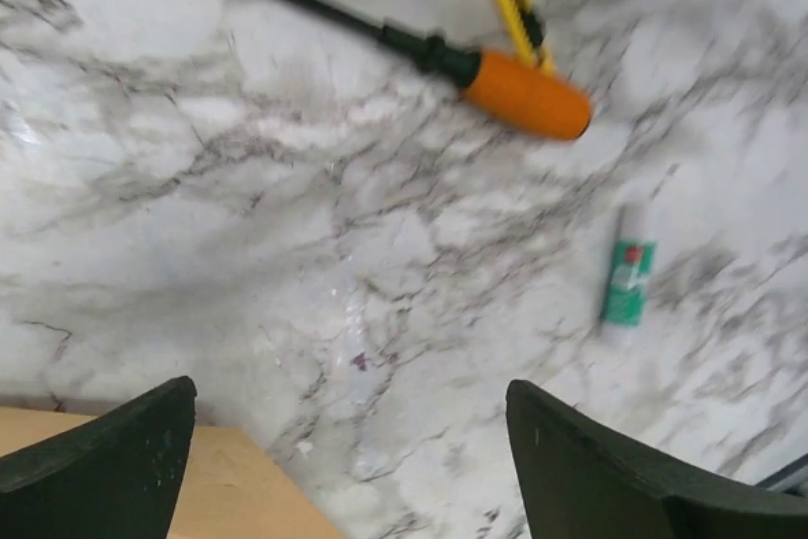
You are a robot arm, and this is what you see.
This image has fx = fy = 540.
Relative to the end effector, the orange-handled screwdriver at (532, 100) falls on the right.
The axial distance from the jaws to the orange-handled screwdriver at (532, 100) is 0.14 metres.
